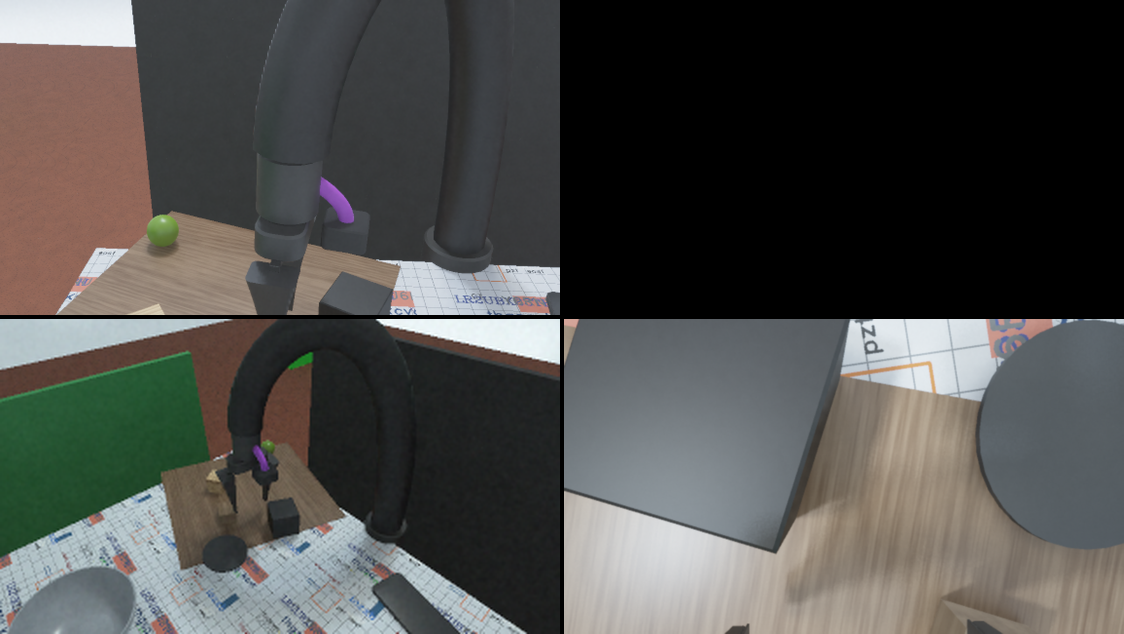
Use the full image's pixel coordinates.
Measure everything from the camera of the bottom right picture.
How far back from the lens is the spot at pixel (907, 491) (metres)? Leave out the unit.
0.144
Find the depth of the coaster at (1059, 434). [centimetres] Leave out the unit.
14.3
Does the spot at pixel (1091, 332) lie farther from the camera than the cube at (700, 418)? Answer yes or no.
yes
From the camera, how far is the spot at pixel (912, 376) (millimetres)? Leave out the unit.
144
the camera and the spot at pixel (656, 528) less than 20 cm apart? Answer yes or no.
yes
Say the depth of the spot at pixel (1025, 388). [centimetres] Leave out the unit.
14.1
